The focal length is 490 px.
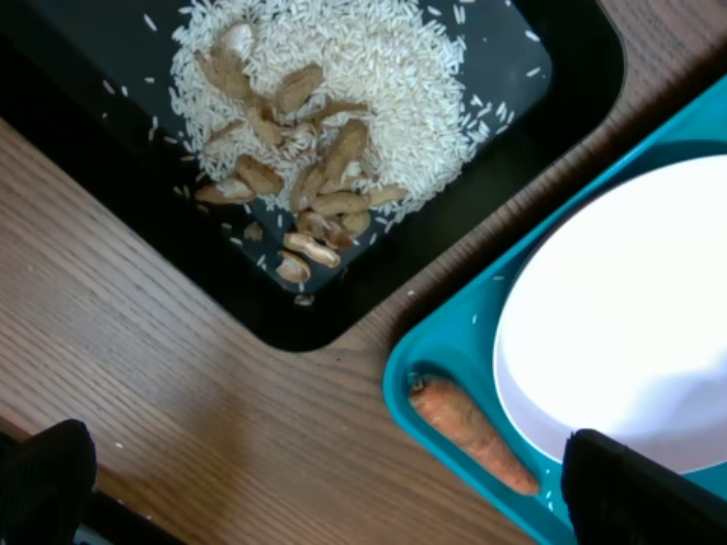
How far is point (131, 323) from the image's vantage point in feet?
0.861

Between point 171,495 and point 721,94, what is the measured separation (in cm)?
37.7

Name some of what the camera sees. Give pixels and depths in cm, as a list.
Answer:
- teal tray (527, 241): 23.9 cm
- black tray (87, 137): 21.0 cm
- orange carrot (473, 439): 27.3 cm

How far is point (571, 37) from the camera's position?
198 mm

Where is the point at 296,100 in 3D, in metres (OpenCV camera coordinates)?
(-0.028, -0.072, 0.205)

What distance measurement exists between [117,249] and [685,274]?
0.969 ft

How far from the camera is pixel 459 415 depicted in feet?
0.871

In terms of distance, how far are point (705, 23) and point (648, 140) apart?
54 millimetres

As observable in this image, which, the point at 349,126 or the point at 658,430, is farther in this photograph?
the point at 658,430

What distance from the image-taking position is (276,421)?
29.6 centimetres

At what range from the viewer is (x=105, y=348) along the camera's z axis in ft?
0.881

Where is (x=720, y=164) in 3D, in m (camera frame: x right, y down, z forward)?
(0.157, -0.048, 0.226)

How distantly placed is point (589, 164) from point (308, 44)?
0.143m

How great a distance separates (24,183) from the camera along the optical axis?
22.8 cm

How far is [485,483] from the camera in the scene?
303 mm

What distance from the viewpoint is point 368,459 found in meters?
0.313

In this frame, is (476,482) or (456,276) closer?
(456,276)

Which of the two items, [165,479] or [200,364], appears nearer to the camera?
[200,364]
